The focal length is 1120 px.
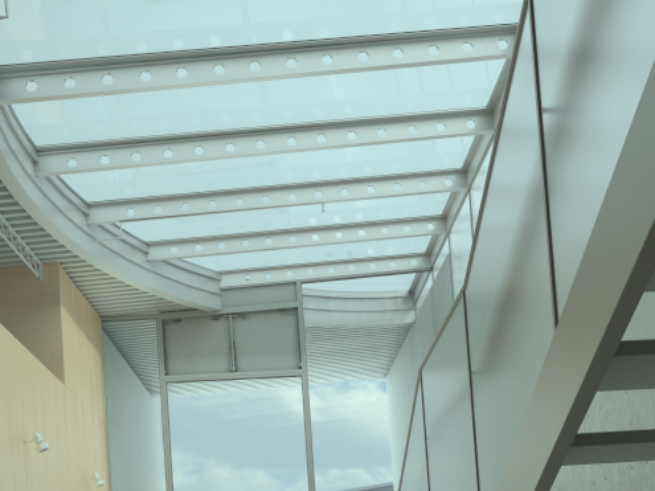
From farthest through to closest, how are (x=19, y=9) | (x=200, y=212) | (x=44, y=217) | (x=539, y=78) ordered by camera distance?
(x=200, y=212), (x=44, y=217), (x=19, y=9), (x=539, y=78)

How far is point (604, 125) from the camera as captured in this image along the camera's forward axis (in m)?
2.62

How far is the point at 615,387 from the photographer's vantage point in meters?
3.16

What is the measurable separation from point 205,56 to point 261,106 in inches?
48.5

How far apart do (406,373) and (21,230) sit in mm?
6098

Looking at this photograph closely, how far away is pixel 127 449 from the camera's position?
622 inches

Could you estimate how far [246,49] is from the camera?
10.0m

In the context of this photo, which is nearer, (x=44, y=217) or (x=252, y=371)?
(x=44, y=217)

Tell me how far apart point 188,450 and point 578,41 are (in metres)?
13.7

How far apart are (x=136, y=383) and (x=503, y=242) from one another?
12.9 meters

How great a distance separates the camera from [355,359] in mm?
16307

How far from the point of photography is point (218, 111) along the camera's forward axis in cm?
1122

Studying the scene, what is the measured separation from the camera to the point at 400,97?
37.3 ft

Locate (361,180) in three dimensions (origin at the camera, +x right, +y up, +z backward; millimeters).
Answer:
(406, 689, -13437)

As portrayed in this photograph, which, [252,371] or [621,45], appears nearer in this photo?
[621,45]

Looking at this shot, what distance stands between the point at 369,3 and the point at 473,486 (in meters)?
5.81

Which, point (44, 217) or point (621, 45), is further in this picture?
point (44, 217)

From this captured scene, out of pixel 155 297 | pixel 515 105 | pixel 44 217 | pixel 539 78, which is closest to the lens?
pixel 539 78

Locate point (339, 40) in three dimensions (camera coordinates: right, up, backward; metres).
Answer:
(0.12, 1.62, -10.08)

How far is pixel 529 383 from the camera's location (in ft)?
11.1

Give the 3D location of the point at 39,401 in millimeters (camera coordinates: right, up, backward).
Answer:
(-2904, -1574, -11553)

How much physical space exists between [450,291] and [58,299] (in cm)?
489

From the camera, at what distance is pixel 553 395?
3.02 metres
